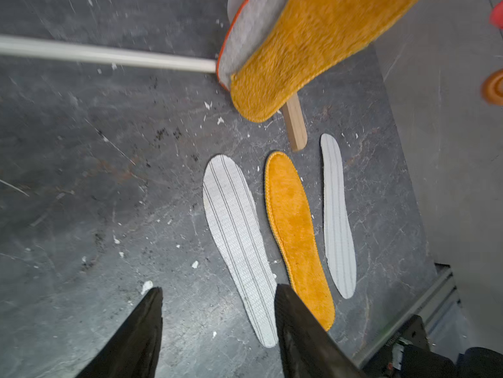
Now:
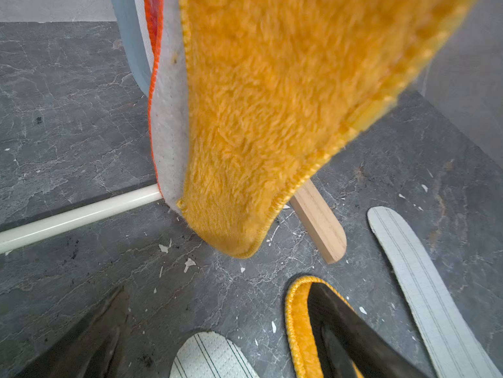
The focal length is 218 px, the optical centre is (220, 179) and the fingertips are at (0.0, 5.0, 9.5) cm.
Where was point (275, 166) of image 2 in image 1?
[313, 60]
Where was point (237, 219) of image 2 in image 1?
[274, 90]
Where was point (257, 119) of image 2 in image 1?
[315, 34]
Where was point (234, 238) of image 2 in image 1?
[263, 104]
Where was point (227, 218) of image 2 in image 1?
[266, 89]
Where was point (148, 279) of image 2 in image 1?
[197, 119]
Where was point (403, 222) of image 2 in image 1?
[337, 147]
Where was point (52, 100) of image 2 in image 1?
out of view
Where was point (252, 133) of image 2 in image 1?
[309, 41]
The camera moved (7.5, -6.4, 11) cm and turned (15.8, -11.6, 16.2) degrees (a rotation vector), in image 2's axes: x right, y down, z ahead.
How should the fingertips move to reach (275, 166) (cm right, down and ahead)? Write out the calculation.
Match in image 1: (313, 60)
Lens distortion: small, but non-square pixels can throw off triangulation
Estimated depth ~ 8.2 cm
Right of the camera = (x - centre x) * depth / focal length = (275 - 220) * 8.2 / 218 = 2.1 cm
Down from the camera = (y - centre y) * depth / focal length = (166 - 179) * 8.2 / 218 = -0.5 cm
From the fingertips = (right, down, depth) - fingertips = (2.1, -0.5, 8.2) - (0.0, 5.0, 9.5) = (2.1, -5.5, -1.3) cm
Between the fingers? no
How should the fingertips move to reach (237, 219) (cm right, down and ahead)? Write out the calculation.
Match in image 1: (274, 90)
Lens distortion: small, but non-square pixels can throw off triangulation
Estimated depth ~ 11.8 cm
Right of the camera ~ 1.0 cm
Down from the camera ~ 2.0 cm
From the fingertips = (right, down, depth) - fingertips = (1.0, 2.0, 11.8) - (0.0, 5.0, 9.5) = (1.0, -3.0, 2.3) cm
Between the fingers? no
